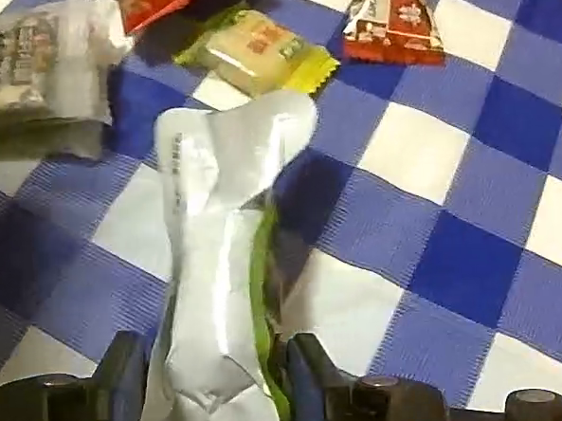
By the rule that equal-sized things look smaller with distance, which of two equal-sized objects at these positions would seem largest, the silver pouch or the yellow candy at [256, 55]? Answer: The silver pouch
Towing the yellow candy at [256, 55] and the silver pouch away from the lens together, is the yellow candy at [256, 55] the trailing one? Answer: No
